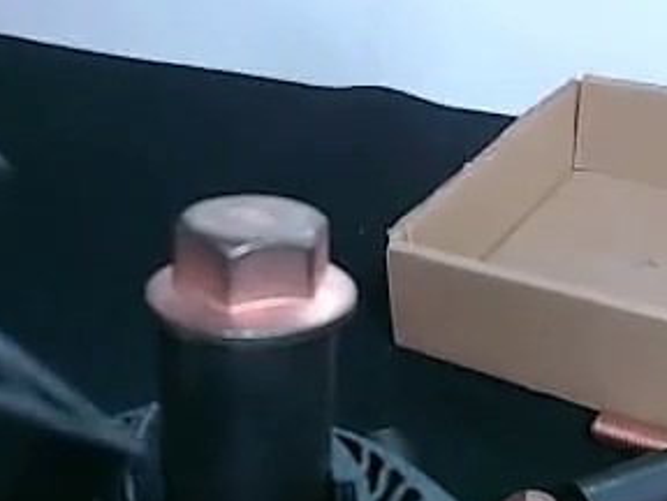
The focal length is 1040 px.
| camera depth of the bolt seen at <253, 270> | 93mm |
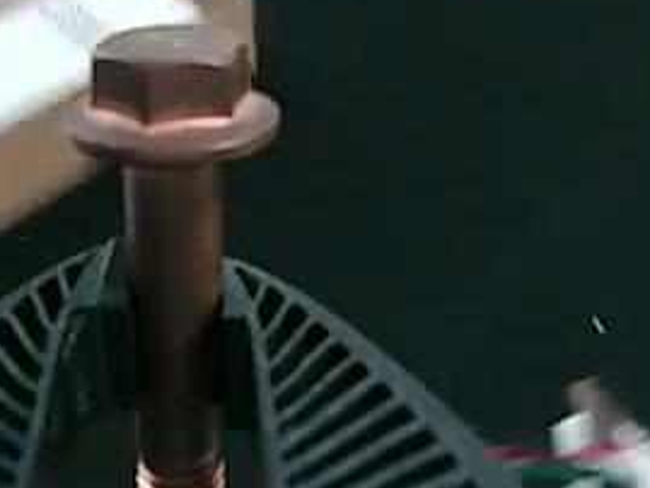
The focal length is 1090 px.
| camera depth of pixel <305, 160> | 531mm |
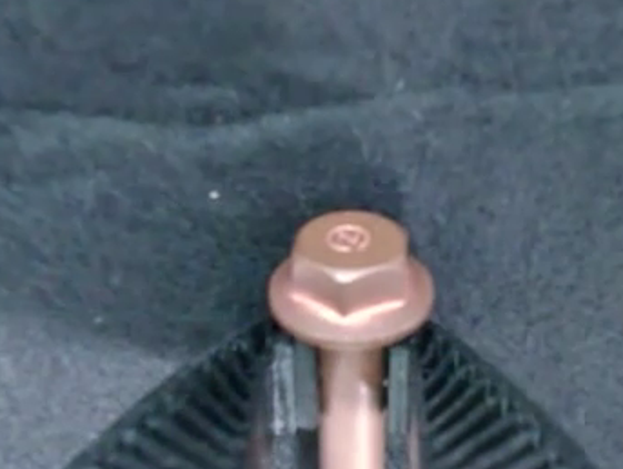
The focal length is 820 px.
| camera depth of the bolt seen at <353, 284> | 106mm |
